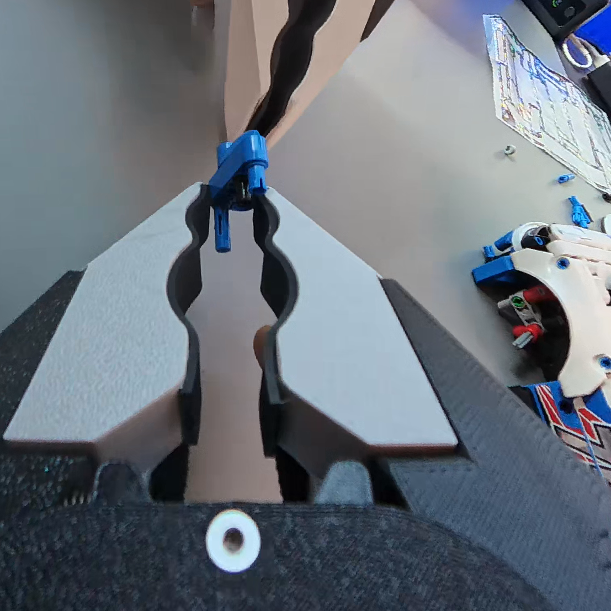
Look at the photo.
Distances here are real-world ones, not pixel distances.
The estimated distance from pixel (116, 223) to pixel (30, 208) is 2.9 cm.
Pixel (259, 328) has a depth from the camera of 17.7 cm.
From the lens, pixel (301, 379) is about 7.6 cm away.
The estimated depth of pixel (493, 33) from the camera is 42.8 cm.
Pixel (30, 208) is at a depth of 13.5 cm.
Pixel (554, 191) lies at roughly 38.3 cm from the camera.
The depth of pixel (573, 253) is 25.0 cm.
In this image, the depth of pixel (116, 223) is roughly 15.2 cm.
